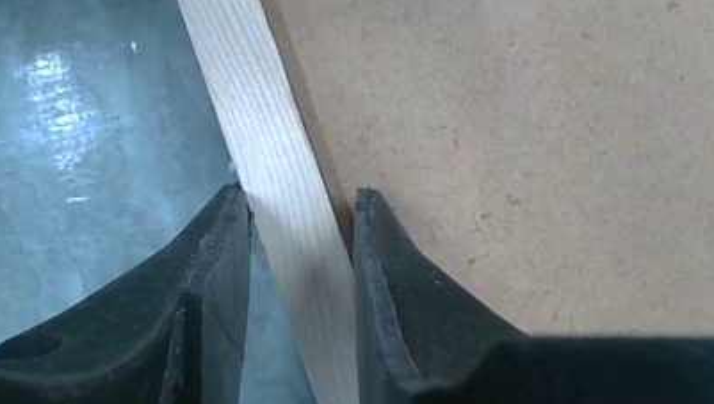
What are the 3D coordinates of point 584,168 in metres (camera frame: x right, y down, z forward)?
(0.049, -0.008, 0.170)

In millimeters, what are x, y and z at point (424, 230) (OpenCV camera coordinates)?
(14, 6, 167)

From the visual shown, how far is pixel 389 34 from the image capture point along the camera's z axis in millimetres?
164

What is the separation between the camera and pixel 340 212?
0.164 m

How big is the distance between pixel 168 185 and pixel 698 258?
0.122 meters

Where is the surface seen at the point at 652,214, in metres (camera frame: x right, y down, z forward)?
(0.064, 0.002, 0.172)

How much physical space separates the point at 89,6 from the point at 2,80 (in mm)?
28

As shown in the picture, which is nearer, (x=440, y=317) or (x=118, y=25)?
(x=440, y=317)

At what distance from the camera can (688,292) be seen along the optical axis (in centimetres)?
17.4

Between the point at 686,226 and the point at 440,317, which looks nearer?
the point at 440,317

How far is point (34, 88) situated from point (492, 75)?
10.8cm

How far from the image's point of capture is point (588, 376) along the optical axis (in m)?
0.034

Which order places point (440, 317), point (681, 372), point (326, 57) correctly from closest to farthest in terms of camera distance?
point (681, 372) < point (440, 317) < point (326, 57)

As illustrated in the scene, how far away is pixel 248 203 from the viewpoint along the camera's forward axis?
5.67 inches

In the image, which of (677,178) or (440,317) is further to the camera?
(677,178)

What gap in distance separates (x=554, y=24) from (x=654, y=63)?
0.079 feet

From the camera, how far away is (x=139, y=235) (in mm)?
188

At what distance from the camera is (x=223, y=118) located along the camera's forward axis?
14.3 cm

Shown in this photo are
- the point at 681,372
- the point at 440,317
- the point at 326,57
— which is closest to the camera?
the point at 681,372

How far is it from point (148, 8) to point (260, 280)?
10.8 centimetres

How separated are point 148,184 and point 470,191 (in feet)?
0.253

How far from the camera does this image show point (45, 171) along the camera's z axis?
0.605 feet

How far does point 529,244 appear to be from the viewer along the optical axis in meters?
0.170
